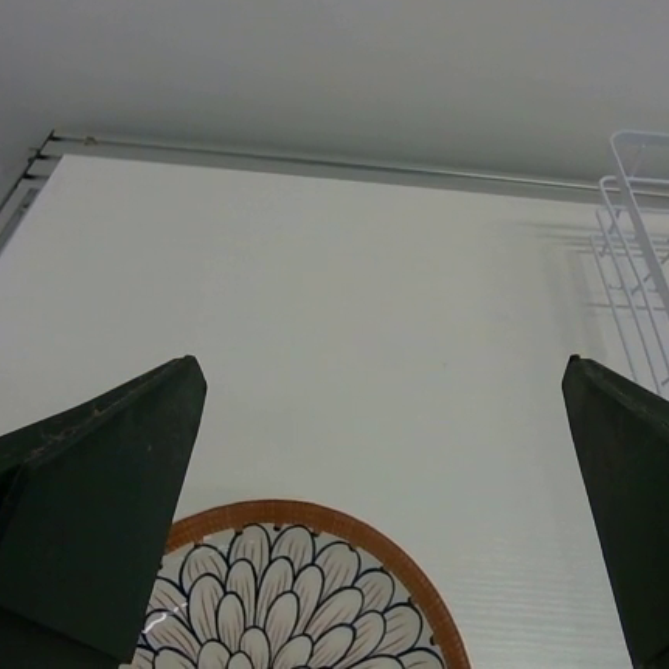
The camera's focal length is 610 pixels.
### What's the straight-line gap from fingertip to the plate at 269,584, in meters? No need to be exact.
0.23 m in a straight line.

